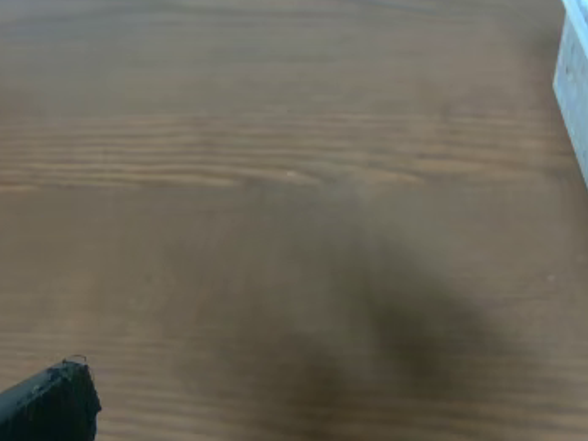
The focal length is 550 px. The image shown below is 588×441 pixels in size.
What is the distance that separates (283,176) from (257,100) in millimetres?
91

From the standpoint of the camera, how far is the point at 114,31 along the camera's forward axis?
0.553m

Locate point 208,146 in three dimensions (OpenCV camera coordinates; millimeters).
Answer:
(-66, -59, 440)

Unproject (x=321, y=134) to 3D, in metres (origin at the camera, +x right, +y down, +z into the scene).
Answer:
(0.023, -0.068, 0.431)

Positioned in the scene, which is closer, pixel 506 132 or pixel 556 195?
pixel 556 195

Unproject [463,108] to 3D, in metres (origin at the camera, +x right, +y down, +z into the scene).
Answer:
(0.137, -0.090, 0.427)

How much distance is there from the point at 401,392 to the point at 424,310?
0.175 ft

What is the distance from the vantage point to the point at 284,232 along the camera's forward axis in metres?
0.380

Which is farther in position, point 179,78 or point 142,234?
point 179,78

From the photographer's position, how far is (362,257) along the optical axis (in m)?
0.359

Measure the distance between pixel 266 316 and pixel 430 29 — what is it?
0.314m

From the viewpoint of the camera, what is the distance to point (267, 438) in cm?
30.2

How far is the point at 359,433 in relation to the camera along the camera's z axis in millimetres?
295

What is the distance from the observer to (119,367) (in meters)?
0.339

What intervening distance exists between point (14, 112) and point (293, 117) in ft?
0.814

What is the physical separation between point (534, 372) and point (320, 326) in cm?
12.6

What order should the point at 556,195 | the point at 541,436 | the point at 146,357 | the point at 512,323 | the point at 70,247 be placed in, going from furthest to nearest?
the point at 70,247 > the point at 556,195 > the point at 146,357 > the point at 512,323 > the point at 541,436

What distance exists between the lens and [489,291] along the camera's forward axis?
1.090 ft

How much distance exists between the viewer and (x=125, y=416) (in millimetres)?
321

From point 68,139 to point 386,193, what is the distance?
10.51 inches

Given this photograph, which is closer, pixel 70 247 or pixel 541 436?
pixel 541 436

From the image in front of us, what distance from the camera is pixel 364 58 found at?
0.480 meters

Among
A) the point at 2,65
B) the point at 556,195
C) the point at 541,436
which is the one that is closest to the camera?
the point at 541,436
